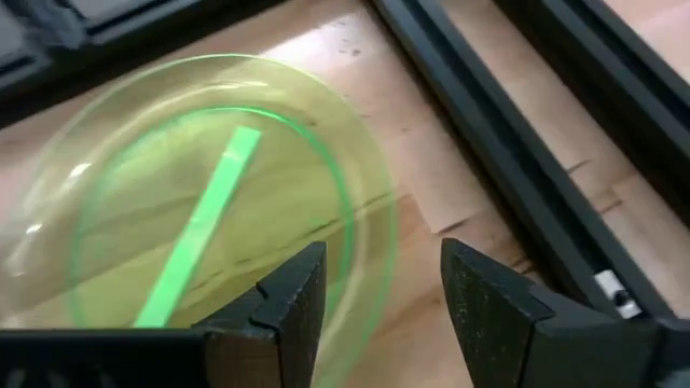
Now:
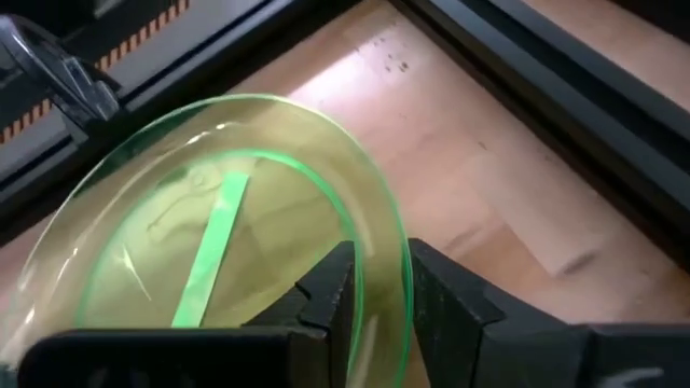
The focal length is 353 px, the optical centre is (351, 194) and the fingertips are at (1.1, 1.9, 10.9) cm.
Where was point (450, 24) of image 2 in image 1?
[397, 28]
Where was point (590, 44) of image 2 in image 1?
[493, 70]
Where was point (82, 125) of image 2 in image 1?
[44, 49]
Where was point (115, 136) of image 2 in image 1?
[85, 65]
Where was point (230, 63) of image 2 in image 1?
[201, 16]
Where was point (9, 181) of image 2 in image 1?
out of view
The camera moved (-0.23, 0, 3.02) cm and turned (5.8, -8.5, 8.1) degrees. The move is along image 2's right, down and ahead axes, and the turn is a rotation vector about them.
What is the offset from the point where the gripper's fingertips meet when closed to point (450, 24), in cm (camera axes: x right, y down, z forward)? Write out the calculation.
Match in image 1: (397, 28)
Lens distortion: small
Corrected for the turn = (397, 28) rotated by (-5.8, 8.5, -8.1) degrees = (427, 58)
Shift in y = 58 - 24 = 34 px
Pixels from centre = 58 - 194 = -136 px
Depth = (focal length * move down - pixels from centre * move ahead) / shift = (353 * 0 - (-136) * 3.02) / 34 = (0 - (-410.72)) / 34 = 410.72 / 34 = 12.1 cm
Right of the camera = (x - centre x) * depth / focal length = (450 - 351) * 12.1 / 353 = 3.4 cm
Down from the camera = (y - centre y) * depth / focal length = (24 - 194) * 12.1 / 353 = -5.8 cm
From the fingertips = (right, down, depth) - fingertips = (3.4, -5.8, 12.1) - (1.1, 1.9, 10.9) = (2.3, -7.7, 1.2) cm
Would the fingertips close on that exact spot? no
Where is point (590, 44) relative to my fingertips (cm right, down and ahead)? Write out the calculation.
Match in image 1: (493, 70)
Lens distortion: small
Corrected for the turn = (493, 70) rotated by (-5.8, 8.5, -8.1) degrees = (534, 79)
Shift in x = 534 - 590 = -56 px
Pixels from centre = 534 - 351 = 183 px
Depth = (focal length * move right - pixels from centre * move ahead) / shift = (353 * (-0.23) - 183 * 3.02) / (-56) = (-81.19 - 552.66) / (-56) = -633.85 / (-56) = 11.3 cm
Right of the camera = (x - centre x) * depth / focal length = (590 - 351) * 11.3 / 353 = 7.7 cm
Down from the camera = (y - centre y) * depth / focal length = (44 - 194) * 11.3 / 353 = -4.8 cm
From the fingertips = (right, down, depth) - fingertips = (7.7, -4.8, 11.3) - (1.1, 1.9, 10.9) = (6.6, -6.7, 0.4) cm
Would the fingertips close on that exact spot? no
